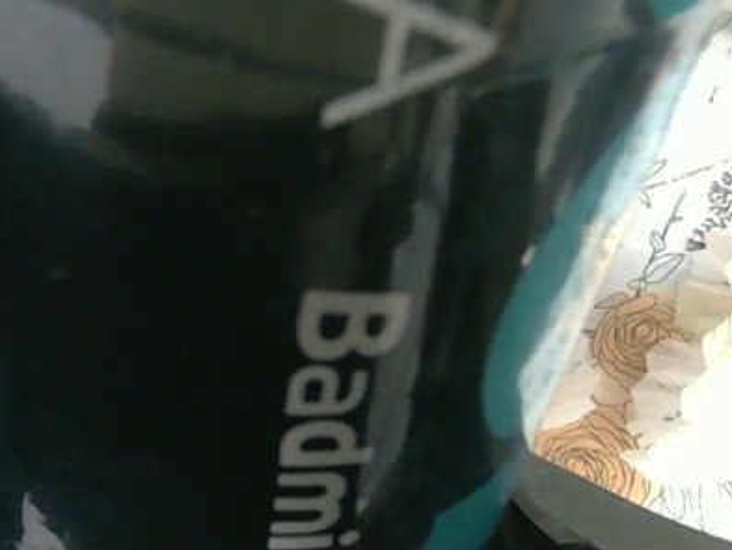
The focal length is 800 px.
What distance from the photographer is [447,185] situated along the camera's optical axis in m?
0.047

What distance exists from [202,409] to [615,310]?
220 millimetres

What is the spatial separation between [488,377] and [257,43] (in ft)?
0.099

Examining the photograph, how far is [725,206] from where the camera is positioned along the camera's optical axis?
0.243 metres

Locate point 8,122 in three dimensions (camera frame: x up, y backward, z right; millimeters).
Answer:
(8, -41, -19)

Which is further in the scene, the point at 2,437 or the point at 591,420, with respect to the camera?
the point at 591,420

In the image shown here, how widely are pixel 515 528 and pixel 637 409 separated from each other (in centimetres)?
16.7

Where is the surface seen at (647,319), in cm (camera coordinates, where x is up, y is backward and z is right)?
(-1.3, -24.9, 8.0)

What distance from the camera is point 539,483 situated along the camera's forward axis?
0.097 metres

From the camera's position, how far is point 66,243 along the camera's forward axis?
0.044 meters

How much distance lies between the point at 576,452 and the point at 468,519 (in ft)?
0.638

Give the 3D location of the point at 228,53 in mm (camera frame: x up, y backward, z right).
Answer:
(11, -40, -7)

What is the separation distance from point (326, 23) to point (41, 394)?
0.029m

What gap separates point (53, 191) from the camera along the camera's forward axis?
4.3cm

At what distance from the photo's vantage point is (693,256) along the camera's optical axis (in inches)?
9.68

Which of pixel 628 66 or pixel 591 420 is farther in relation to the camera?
pixel 591 420

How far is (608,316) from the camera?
0.254 meters

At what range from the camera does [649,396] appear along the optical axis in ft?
0.790

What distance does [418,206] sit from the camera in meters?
0.047
